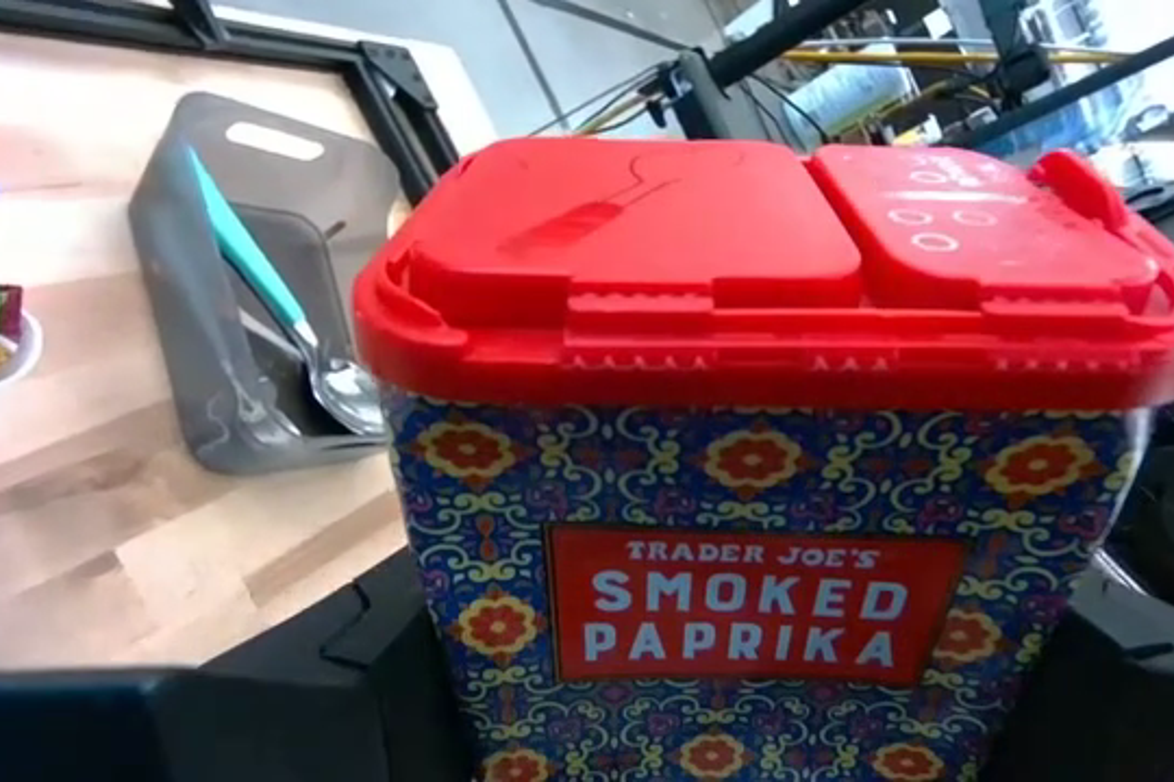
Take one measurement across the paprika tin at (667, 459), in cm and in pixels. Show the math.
Actual span ≈ 5.9 cm
Endpoints: (394, 459), (1140, 459)
Apparent span = 1140 − 394 = 746 px
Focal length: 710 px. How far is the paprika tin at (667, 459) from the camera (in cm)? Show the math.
Distance = focal length × actual span / apparent span = 710 × 5.9 / 746 = 5.6 cm
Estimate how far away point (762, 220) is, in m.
0.062
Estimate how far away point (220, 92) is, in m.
0.471
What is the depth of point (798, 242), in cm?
5.8
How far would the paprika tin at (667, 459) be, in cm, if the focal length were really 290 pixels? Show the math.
Distance = focal length × actual span / apparent span = 290 × 5.9 / 746 = 2.3 cm
